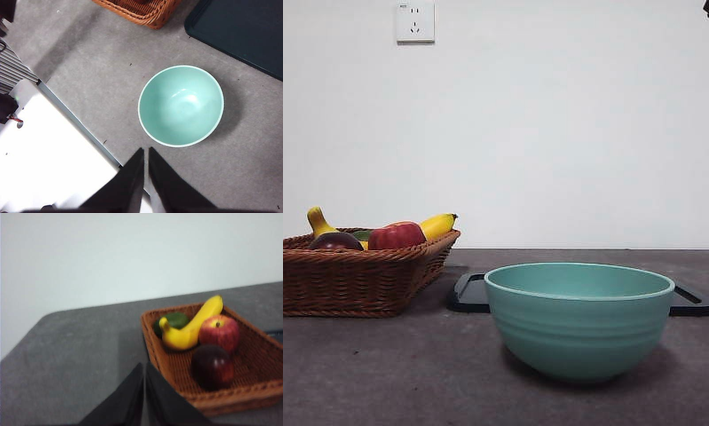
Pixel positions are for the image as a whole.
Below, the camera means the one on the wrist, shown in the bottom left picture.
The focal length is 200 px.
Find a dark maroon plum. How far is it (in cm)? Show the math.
Pixel: (213, 367)
Endpoints: (191, 367), (233, 367)
Size in pixels = 233 - 191 = 42 px
Real size: about 6.0 cm
Distance = focal length * real size / size in pixels = 200 * 6.0 / 42 = 28.6 cm
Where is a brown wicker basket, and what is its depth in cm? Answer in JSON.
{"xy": [256, 390], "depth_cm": 22.4}
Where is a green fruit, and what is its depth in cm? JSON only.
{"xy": [173, 321], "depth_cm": 42.6}
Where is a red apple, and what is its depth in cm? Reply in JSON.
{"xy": [219, 333], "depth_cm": 33.4}
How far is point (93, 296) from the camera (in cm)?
71.2
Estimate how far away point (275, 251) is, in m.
0.730
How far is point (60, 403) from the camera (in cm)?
31.9
